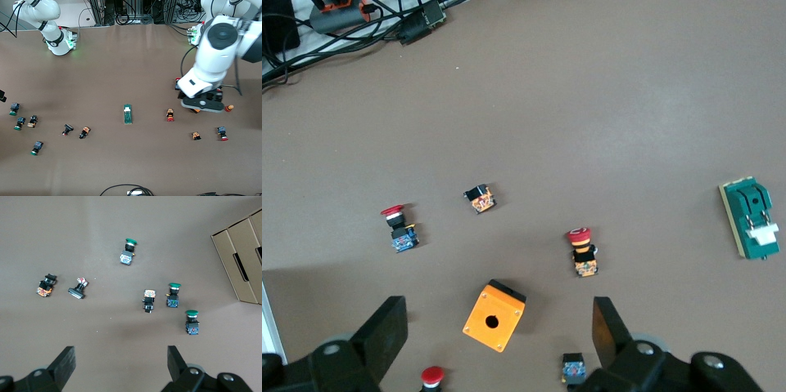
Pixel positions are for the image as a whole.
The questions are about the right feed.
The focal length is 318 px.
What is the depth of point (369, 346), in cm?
11.5
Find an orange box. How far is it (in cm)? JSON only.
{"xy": [495, 314], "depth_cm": 49.1}
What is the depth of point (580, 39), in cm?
50.9
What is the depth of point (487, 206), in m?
0.52
